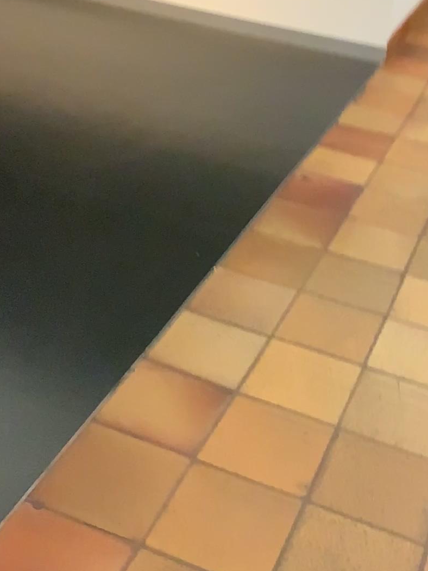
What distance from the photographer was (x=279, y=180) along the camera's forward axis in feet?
9.73

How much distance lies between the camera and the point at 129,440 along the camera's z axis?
73.8 inches

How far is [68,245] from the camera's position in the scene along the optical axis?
98.9 inches

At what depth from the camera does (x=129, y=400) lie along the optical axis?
1986mm

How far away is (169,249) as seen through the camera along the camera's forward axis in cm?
254

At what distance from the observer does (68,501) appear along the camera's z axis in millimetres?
1717

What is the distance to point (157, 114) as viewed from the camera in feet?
11.0

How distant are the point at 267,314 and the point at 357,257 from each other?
1.40 ft

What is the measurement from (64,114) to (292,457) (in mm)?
1900

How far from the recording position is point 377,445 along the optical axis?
6.31 feet

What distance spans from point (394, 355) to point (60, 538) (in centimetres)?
98

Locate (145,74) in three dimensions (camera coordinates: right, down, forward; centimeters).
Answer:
(-30, -92, 373)

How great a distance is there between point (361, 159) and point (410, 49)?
141 centimetres

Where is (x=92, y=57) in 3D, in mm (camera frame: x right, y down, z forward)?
(-549, -1029, 3868)

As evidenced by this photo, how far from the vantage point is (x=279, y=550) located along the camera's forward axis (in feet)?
5.46

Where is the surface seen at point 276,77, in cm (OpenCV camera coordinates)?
(27, -92, 378)

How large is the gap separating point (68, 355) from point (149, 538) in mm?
586
